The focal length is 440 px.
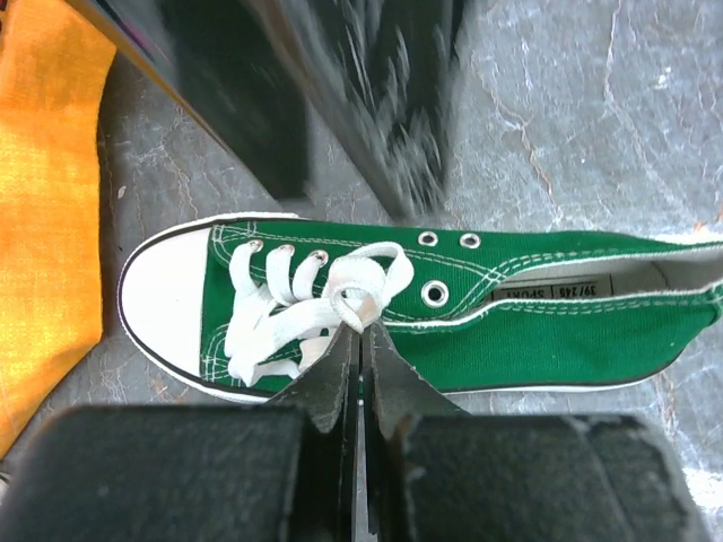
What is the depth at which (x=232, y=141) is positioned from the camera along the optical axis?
121 mm

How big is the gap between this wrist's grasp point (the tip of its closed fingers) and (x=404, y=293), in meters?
0.022

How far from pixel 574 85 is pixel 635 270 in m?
0.122

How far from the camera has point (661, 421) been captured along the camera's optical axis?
19.2 cm

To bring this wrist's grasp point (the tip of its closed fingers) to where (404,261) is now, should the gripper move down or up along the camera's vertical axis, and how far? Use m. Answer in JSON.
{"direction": "up", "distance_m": 0.023}

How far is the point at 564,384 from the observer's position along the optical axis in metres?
0.175

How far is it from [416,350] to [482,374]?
28 millimetres

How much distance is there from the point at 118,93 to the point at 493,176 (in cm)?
24.4

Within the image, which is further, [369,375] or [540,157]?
[540,157]

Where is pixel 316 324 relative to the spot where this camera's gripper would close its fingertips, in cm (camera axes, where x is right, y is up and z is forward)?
(-1.6, 0.0, 0.6)

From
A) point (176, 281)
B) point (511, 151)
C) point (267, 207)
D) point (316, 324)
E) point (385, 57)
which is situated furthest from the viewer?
point (267, 207)

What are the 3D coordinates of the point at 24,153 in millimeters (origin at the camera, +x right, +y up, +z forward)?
(-174, 60, 221)

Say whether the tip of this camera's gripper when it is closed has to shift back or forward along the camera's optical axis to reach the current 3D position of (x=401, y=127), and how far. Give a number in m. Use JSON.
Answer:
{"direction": "back", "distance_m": 0.065}

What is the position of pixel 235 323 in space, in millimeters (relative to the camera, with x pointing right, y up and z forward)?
(-54, -21, 182)

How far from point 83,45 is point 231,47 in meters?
0.178

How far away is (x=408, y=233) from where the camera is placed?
0.625ft

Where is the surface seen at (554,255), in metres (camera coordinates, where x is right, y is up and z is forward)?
(0.065, 0.006, 0.155)

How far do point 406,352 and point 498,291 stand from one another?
4.5cm

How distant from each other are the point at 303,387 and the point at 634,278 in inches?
4.89

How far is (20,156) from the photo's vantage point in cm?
22.1

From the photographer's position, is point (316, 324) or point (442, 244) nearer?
point (316, 324)

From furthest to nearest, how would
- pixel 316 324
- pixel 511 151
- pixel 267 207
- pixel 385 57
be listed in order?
pixel 267 207
pixel 511 151
pixel 316 324
pixel 385 57

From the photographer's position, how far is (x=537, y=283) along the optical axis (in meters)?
0.168

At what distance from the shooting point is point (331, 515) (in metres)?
0.060

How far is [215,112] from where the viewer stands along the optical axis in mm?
117

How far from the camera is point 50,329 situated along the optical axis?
223 millimetres

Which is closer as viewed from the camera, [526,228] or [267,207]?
[526,228]
